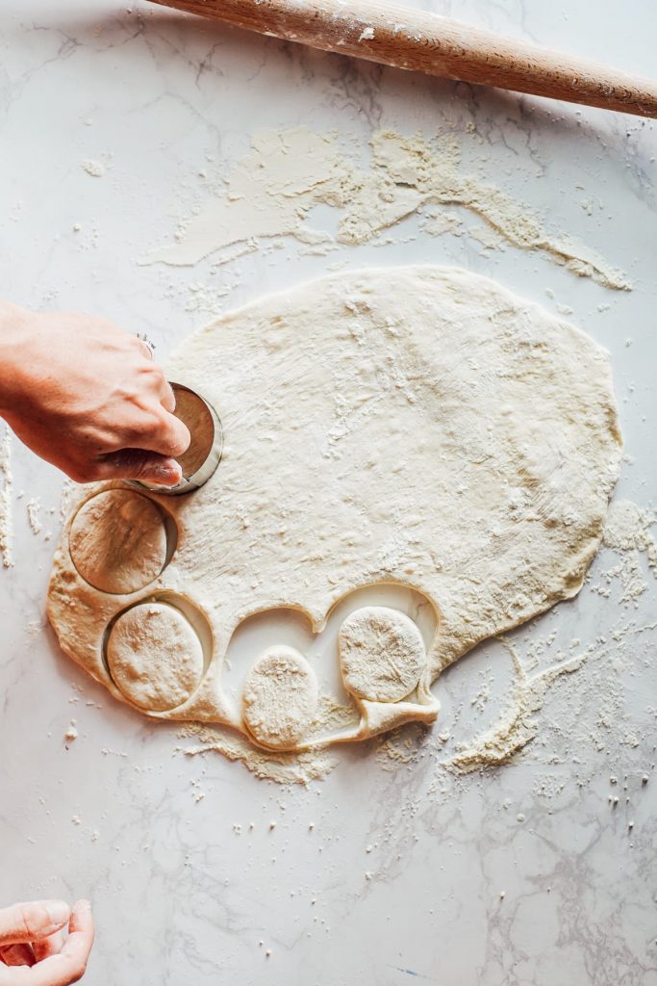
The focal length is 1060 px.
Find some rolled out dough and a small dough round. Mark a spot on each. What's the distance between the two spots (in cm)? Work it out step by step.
Rolled out dough: at (371, 483), depth: about 74.1 cm
Small dough round: at (155, 657), depth: about 73.2 cm
Gap across the image: about 19.2 cm
Depth gap = 74.1 - 73.2 = 0.9 cm
Distance = sqrt(gap across the image^2 + depth gap^2) = sqrt(19.2^2 + 0.9^2) = 19.2 cm
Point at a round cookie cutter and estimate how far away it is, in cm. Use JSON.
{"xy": [198, 445], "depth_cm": 72.5}
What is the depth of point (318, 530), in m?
0.739
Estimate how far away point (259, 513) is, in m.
0.739
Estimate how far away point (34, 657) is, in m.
0.758
